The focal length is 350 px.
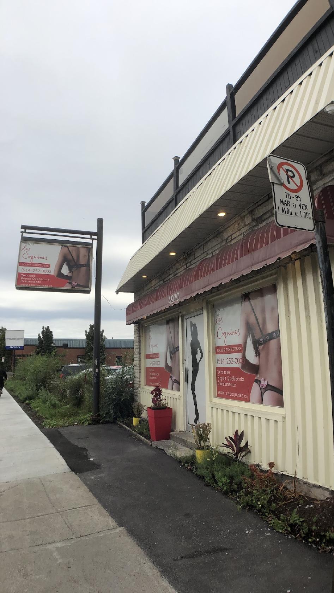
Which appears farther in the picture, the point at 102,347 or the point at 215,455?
the point at 102,347

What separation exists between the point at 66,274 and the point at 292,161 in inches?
353

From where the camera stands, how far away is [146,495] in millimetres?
4621

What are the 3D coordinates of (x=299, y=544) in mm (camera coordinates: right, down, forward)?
(1225, 2291, 3254)

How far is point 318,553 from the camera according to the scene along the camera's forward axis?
309 centimetres

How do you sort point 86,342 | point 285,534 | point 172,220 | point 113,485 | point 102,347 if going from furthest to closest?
point 86,342
point 102,347
point 172,220
point 113,485
point 285,534

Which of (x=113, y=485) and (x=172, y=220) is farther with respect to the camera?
(x=172, y=220)

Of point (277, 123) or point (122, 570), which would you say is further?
point (277, 123)

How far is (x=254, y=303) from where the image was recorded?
5.55m

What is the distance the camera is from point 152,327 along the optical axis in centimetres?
998

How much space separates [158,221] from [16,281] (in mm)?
4544

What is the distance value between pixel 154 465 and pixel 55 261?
22.9 feet

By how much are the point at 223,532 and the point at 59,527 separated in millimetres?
1716

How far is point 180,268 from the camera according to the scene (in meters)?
8.09

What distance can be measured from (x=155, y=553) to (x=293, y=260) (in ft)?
11.8

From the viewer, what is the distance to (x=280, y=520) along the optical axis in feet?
12.0

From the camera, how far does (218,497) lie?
14.6 ft

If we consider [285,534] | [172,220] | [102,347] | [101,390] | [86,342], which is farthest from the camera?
[86,342]

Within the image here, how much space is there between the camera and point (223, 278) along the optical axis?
5.32 m

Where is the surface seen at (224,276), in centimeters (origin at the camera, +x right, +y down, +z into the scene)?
(86, -29, 529)

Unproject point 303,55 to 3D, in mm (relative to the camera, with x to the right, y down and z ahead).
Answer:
(1766, -3110, 4559)

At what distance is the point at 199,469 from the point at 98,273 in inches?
274

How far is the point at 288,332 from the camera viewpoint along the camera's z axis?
464 cm
